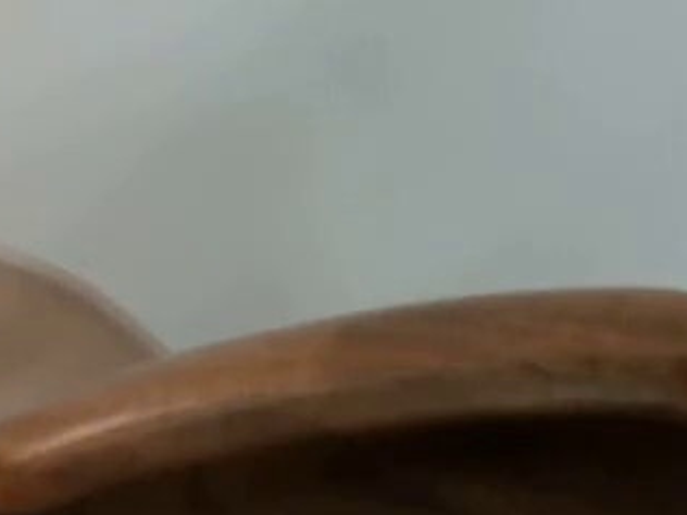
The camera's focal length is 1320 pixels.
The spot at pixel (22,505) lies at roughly 11.6cm from the camera.
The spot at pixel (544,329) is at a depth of 10.8cm.
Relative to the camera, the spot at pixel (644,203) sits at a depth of 47.4cm.
